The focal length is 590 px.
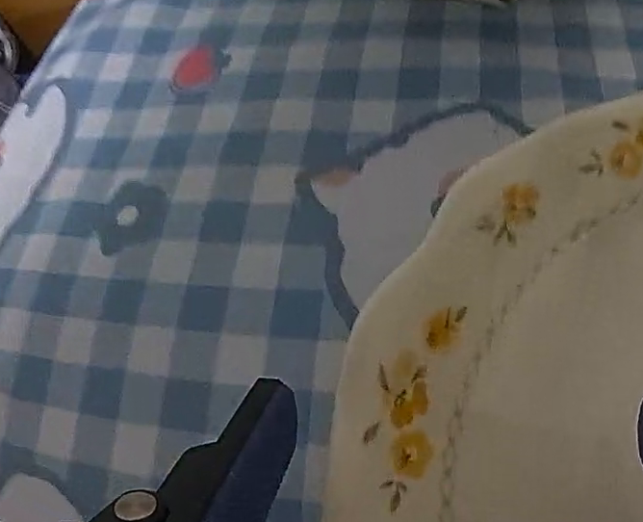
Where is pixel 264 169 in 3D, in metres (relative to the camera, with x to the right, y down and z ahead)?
(-0.020, -0.030, 0.198)

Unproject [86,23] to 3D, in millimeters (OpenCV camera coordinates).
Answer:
(-124, -113, 264)

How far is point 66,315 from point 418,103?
0.460ft

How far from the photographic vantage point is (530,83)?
19.4cm

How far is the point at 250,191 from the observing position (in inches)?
7.67

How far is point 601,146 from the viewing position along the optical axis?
5.49 inches

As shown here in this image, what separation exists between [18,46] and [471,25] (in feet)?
2.711

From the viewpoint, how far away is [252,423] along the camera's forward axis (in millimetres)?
100

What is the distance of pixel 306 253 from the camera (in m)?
0.179

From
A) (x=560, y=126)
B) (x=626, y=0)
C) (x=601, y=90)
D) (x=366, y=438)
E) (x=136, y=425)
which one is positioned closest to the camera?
(x=366, y=438)

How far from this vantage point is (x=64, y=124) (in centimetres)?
23.0

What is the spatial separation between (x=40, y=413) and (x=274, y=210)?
10.2 centimetres

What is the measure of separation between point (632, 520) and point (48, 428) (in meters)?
0.167

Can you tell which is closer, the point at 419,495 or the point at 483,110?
the point at 419,495

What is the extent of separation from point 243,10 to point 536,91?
0.133 meters

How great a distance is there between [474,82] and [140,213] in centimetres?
12.6

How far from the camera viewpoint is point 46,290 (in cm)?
19.2

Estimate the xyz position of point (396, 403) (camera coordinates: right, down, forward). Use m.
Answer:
(0.015, 0.030, 0.122)

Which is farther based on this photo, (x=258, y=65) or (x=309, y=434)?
(x=258, y=65)

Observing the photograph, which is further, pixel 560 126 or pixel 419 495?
pixel 560 126

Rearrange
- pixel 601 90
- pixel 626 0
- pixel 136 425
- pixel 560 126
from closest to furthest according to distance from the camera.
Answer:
1. pixel 560 126
2. pixel 136 425
3. pixel 601 90
4. pixel 626 0

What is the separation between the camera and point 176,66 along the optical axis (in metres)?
0.233

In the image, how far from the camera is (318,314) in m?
0.169
